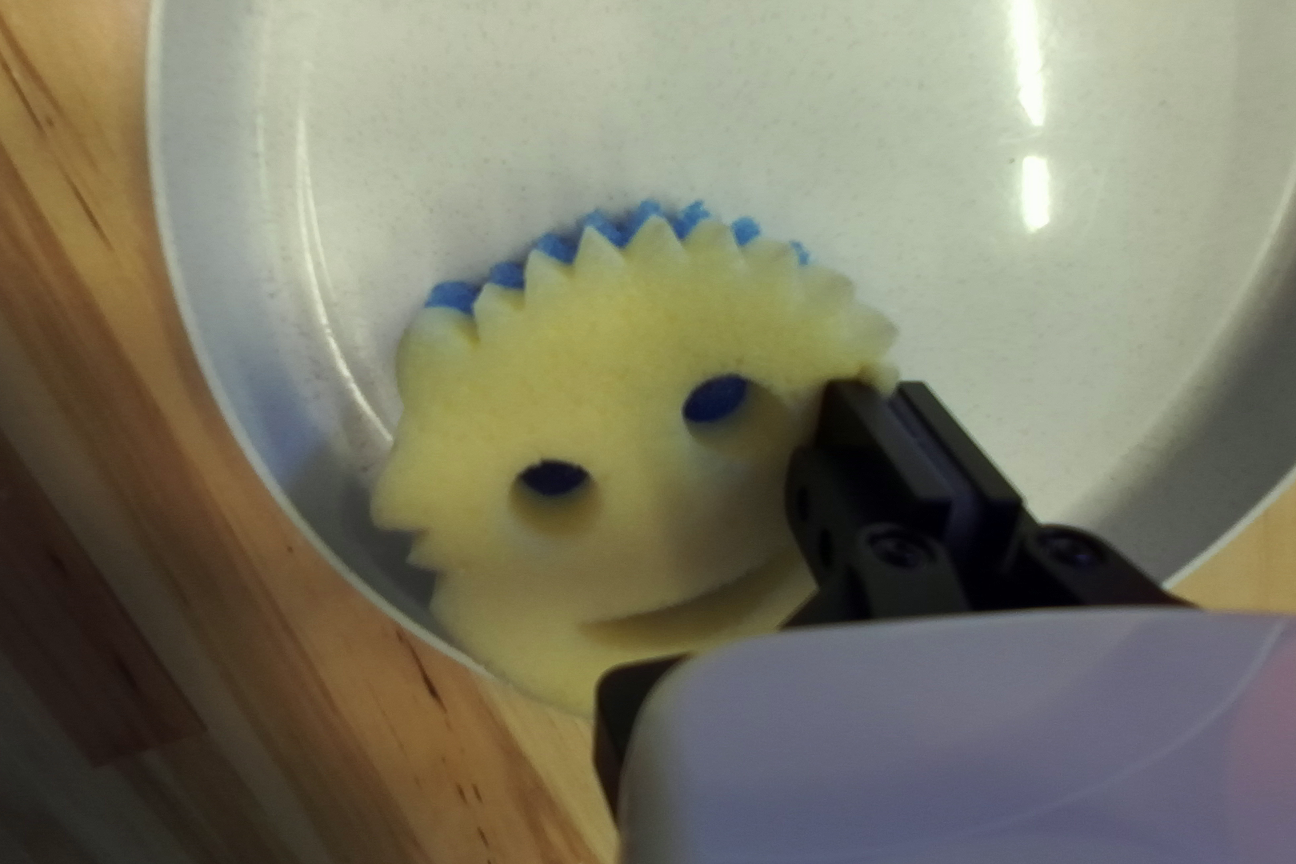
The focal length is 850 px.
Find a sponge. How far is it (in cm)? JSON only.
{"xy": [613, 354], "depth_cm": 15.1}
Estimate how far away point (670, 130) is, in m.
0.173
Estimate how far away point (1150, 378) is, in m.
0.201
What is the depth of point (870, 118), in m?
0.174
